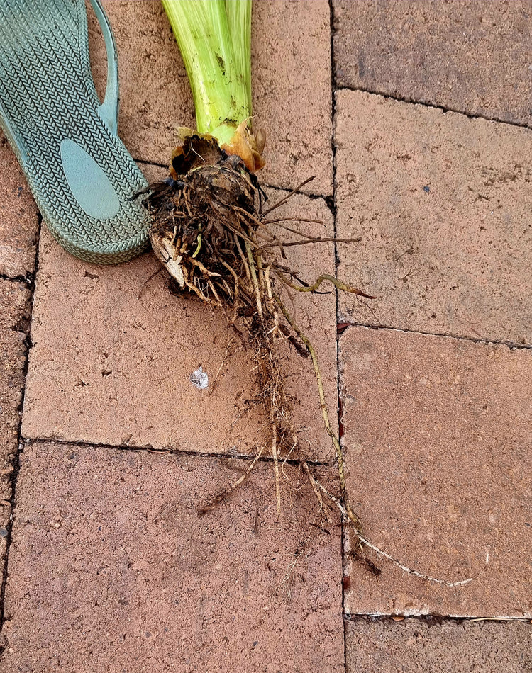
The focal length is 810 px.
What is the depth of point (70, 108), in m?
0.535
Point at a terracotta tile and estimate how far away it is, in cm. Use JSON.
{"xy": [157, 353], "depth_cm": 53.6}
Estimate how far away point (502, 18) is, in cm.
68.6
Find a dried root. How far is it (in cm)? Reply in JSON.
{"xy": [247, 291], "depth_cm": 50.8}
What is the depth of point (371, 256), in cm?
59.3
